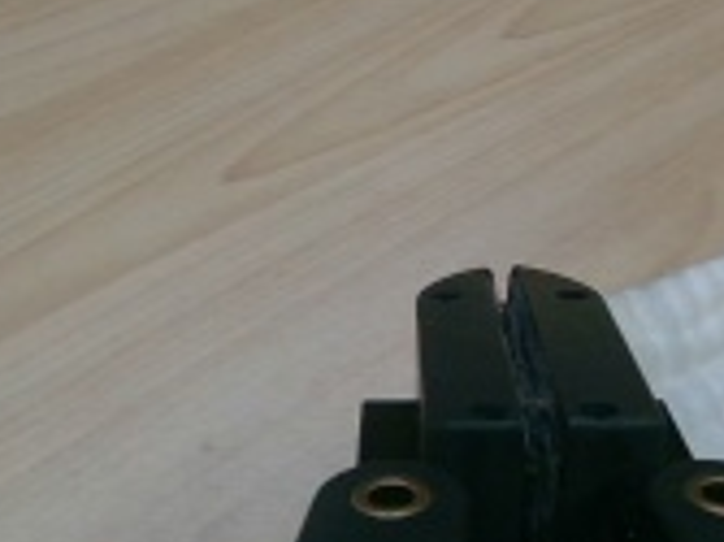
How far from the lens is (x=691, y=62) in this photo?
22.4 cm

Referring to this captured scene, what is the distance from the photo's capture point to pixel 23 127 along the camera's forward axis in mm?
211

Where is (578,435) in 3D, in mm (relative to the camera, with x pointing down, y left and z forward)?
(15, -19, 81)

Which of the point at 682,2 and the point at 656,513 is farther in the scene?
the point at 682,2

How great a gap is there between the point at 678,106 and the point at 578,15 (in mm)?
35

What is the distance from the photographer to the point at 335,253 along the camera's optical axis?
19.3 centimetres

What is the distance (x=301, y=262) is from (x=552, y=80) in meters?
0.076

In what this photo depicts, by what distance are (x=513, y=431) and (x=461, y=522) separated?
0.014 metres

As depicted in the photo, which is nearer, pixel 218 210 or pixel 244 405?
pixel 244 405

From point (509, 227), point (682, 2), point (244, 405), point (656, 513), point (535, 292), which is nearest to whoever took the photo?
point (656, 513)

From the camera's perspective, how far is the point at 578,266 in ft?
0.626

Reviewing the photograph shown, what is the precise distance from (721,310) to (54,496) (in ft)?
0.425

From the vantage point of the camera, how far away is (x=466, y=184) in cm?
20.3

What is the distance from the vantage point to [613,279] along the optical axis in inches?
7.44

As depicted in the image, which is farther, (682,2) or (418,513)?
(682,2)

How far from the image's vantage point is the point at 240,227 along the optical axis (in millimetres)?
196

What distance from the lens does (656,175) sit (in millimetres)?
204

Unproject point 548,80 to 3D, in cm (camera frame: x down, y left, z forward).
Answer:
(-4.4, -4.4, 22.0)

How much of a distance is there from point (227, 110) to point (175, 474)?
0.280 ft

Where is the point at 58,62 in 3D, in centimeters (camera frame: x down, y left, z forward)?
(-4.6, 6.7, 22.2)

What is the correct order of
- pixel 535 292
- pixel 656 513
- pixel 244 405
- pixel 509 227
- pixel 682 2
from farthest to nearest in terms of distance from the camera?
pixel 682 2, pixel 509 227, pixel 244 405, pixel 535 292, pixel 656 513

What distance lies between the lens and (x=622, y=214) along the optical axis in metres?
0.198
